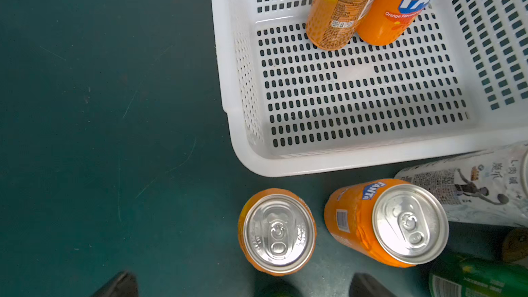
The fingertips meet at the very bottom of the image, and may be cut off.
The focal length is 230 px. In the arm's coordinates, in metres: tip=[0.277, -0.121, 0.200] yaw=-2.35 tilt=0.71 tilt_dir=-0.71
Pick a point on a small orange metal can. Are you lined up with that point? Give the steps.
Small orange metal can: pixel (277, 230)
Spot straight below the gripper: (249, 255)
Error right in the image ~ 0.022 m
Error up in the image ~ 0.016 m
Image right, in the arm's axes = (cos(yaw), sin(yaw)) = (cos(-2.35), sin(-2.35)) = (-0.703, -0.711)
Image up, in the arm's axes = (-sin(yaw), cos(yaw)) = (0.711, -0.703)
Move = error right * image right + error up * image up = 0.022 * (-0.703, -0.711) + 0.016 * (0.711, -0.703) = (-0.004, -0.027) m
New position = tip + move = (0.277, -0.121) + (-0.004, -0.027) = (0.273, -0.148) m
Length of the move = sqrt((-0.004)**2 + (-0.027)**2) = 0.027 m
Lined up (within 0.02 m)? 0.027 >= 0.02, so no
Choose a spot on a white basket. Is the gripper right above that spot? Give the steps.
White basket: pixel (468, 86)
Spot straight below the gripper: (249, 255)
Error right in the image ~ 0.277 m
Error up in the image ~ 0.175 m
Image right, in the arm's axes = (cos(yaw), sin(yaw)) = (cos(-2.35), sin(-2.35)) = (-0.703, -0.711)
Image up, in the arm's axes = (-sin(yaw), cos(yaw)) = (0.711, -0.703)
Move = error right * image right + error up * image up = 0.277 * (-0.703, -0.711) + 0.175 * (0.711, -0.703) = (-0.070, -0.320) m
New position = tip + move = (0.277, -0.121) + (-0.070, -0.320) = (0.207, -0.441) m
Length of the move = sqrt((-0.070)**2 + (-0.320)**2) = 0.328 m
Lined up (within 0.02 m)? 0.328 >= 0.02, so no
